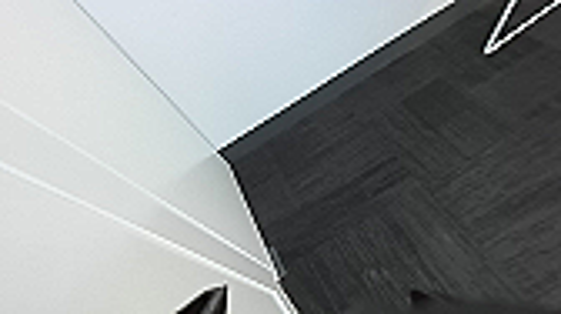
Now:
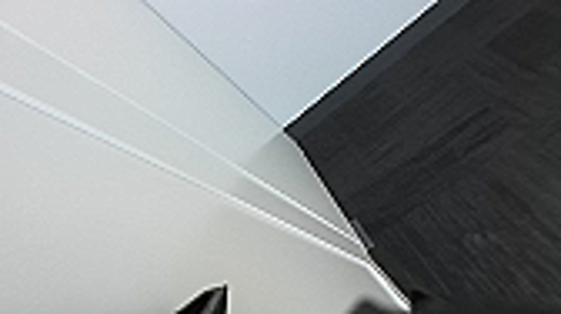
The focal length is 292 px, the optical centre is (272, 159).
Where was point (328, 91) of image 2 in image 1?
[265, 121]
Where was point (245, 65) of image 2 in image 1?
[183, 84]
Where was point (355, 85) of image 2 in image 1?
[290, 119]
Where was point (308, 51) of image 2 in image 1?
[248, 81]
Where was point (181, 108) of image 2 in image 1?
[91, 125]
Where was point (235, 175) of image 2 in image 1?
[137, 199]
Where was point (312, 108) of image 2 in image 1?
[247, 135]
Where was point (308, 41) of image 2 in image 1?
[249, 72]
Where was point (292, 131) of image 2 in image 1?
[225, 154]
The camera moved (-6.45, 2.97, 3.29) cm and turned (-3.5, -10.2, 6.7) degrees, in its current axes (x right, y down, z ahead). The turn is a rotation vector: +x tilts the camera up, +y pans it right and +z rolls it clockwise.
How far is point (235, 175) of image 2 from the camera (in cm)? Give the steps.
Same point in image 1: (137, 199)
Lens distortion: small
Corrected for the turn = (137, 199) rotated by (3.5, 10.2, -6.7) degrees = (201, 191)
Shift in x = 201 - 235 = -34 px
Pixels from centre = 201 - 272 = -71 px
Depth = (focal length × move right - pixels from centre × move ahead) / shift = (292 × (-6.45) - (-71) × 3.29) / (-34) = (-1883.4 - (-233.59)) / (-34) = -1649.81 / (-34) = 48.5 cm
